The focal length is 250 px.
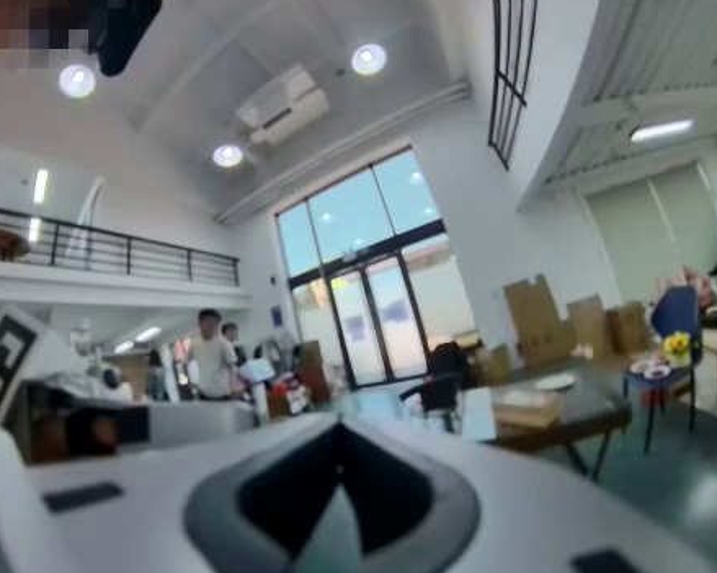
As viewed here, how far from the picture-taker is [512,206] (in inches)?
146.27

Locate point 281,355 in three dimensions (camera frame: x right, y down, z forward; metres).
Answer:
(-1.555, 1.401, 4.714)

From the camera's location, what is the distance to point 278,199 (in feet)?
17.92

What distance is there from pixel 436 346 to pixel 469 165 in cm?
338.5

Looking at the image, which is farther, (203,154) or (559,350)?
(203,154)

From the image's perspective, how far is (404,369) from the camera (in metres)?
4.43

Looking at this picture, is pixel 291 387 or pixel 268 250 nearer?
pixel 291 387

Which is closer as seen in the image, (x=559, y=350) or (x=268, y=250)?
(x=559, y=350)

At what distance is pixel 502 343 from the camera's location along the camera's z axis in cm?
334.0

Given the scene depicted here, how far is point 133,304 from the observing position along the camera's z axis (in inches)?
121.85

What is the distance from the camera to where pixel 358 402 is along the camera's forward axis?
3.81 metres

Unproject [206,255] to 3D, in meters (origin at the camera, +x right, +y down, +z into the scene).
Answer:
(-3.455, -0.737, 4.974)

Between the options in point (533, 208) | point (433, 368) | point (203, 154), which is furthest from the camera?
point (203, 154)

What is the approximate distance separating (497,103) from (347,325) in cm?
463.6

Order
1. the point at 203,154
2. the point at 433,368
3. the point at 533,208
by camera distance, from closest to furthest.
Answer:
the point at 433,368
the point at 533,208
the point at 203,154

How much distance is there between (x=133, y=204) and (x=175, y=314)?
2451 mm

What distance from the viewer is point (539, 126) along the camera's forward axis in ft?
6.44

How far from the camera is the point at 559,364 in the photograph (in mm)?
2822

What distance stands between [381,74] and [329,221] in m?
3.37

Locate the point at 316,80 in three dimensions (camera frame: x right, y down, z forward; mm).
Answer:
(-760, -4069, 3983)

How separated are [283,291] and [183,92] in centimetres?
462.0

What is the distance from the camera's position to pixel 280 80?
3.27 metres

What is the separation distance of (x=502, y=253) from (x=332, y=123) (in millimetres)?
4420
